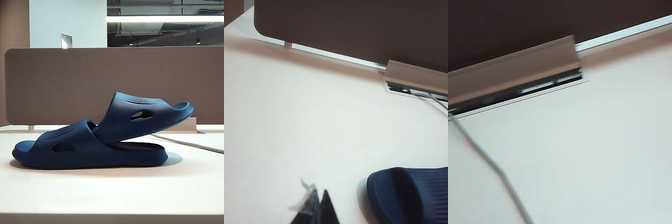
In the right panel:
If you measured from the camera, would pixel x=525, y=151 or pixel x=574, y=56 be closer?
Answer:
Pixel x=525, y=151.
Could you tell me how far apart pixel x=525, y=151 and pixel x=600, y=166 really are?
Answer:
12.4cm.
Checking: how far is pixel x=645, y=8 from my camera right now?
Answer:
63.8cm.
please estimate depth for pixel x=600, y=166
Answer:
38.4cm.
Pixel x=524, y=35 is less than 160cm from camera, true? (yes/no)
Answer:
Yes.
